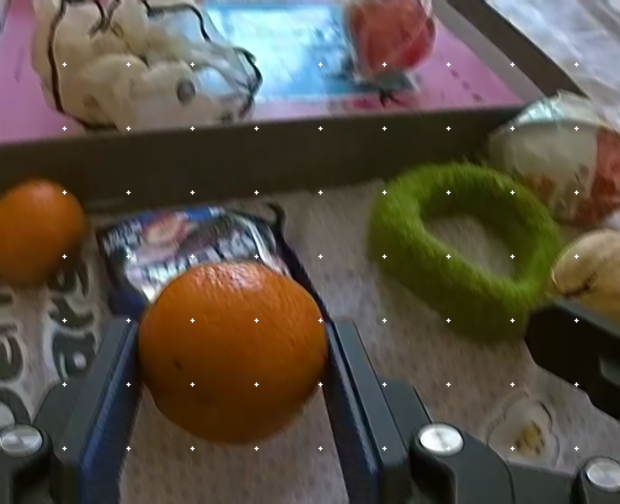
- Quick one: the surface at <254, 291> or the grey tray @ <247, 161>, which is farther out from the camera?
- The grey tray @ <247, 161>.
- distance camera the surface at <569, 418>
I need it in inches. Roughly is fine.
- 7 in.
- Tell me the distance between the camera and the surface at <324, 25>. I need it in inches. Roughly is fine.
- 13 in.
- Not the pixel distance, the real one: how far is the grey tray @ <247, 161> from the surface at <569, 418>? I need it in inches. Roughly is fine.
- 6 in.
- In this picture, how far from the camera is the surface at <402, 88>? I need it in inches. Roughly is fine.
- 11 in.
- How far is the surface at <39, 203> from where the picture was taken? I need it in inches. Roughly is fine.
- 7 in.
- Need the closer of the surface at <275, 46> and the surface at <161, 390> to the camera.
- The surface at <161, 390>.
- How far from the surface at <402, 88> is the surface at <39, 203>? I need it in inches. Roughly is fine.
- 8 in.
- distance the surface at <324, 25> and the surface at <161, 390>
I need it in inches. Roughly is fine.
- 11 in.
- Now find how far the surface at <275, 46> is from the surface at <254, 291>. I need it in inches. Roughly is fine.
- 9 in.
